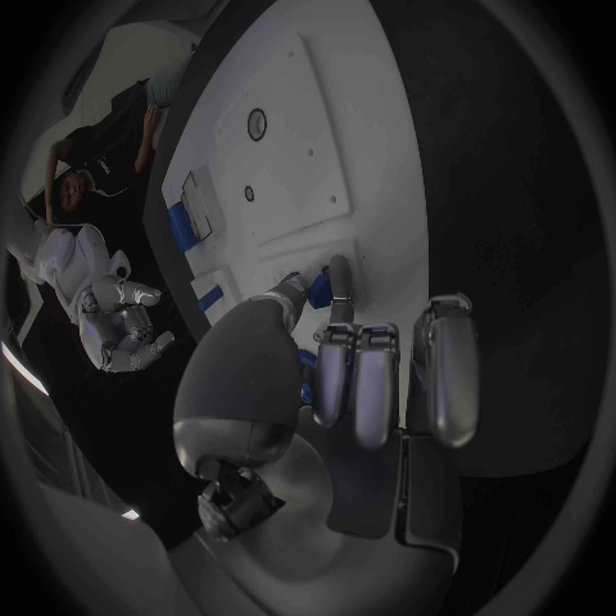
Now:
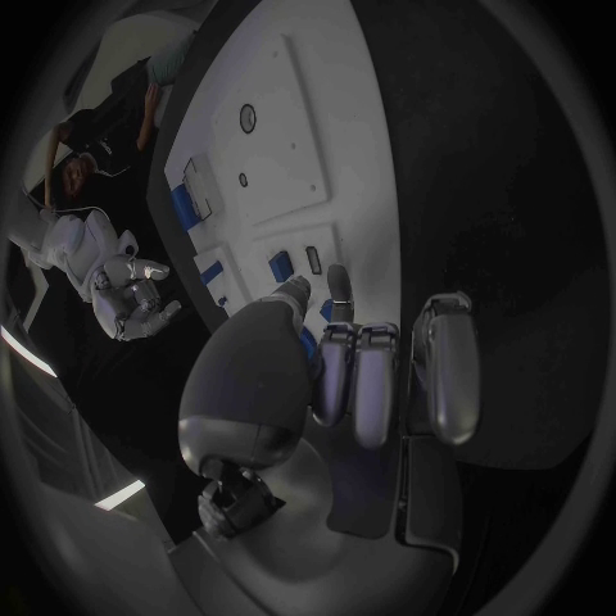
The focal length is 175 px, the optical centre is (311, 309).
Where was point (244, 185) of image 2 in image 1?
[250, 199]
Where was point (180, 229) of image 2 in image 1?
[176, 251]
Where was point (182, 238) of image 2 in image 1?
[179, 261]
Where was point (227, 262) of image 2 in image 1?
[228, 286]
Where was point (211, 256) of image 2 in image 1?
[209, 280]
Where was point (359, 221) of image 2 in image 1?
[384, 235]
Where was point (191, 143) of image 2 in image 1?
[191, 157]
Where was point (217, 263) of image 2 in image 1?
[217, 288]
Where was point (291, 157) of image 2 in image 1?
[308, 165]
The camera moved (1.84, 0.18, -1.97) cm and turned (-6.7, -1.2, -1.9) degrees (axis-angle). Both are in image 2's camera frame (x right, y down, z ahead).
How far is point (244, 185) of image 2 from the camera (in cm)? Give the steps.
Match in image 1: (250, 199)
Lens distortion: too large to triangulate
Estimated depth ≈ 15.8 cm
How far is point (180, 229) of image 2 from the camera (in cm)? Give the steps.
Match in image 1: (176, 251)
Lens distortion: too large to triangulate
Estimated depth ≈ 34.0 cm
